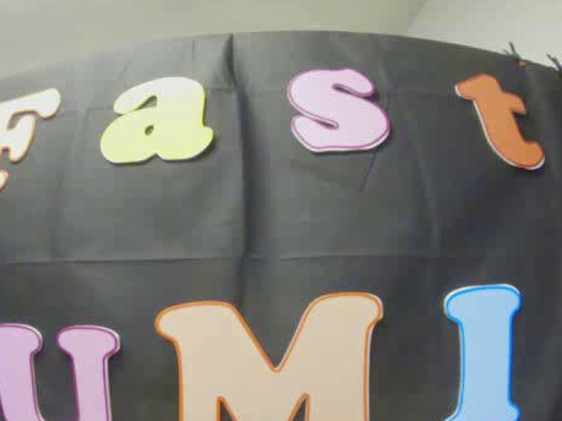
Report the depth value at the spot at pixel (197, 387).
21.7 in
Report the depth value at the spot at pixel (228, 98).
30.2 in
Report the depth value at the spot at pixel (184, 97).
30.4 in
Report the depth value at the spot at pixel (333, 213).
26.7 in
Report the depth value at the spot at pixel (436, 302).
24.6 in
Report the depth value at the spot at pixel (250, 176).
27.6 in
